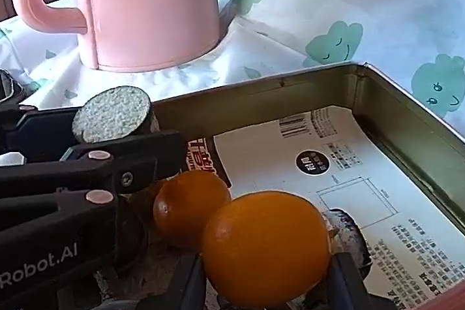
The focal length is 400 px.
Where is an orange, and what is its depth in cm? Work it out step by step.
Location: (265, 246)
Endpoints: (204, 261), (329, 236)
Size in pixels = √((329 - 204)² + (261 - 236)²) = 127 px
True size ≈ 3.6 cm
Depth = focal length · true size / size in pixels = 400 · 3.6 / 127 = 11.3 cm
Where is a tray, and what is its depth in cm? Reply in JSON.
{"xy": [448, 147], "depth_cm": 18.5}
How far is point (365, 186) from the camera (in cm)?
21.4
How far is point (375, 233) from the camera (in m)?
0.189
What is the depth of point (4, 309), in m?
0.065
